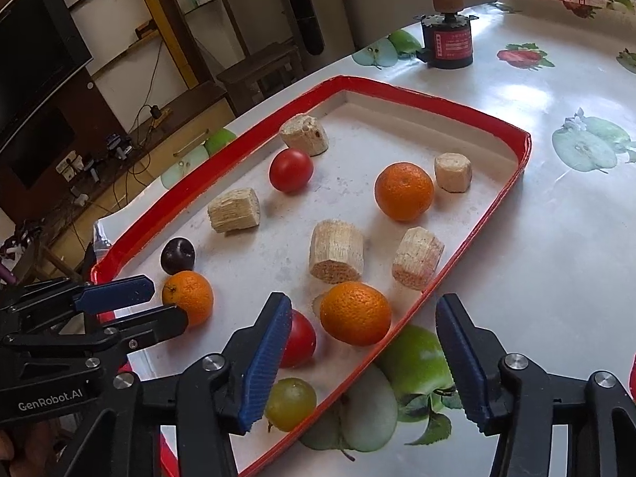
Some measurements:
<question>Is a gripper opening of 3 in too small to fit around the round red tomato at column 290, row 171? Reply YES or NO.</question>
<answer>NO</answer>
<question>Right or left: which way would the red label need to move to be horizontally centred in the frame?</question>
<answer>left</answer>
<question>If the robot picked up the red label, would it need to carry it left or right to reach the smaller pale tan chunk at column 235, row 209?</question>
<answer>left</answer>
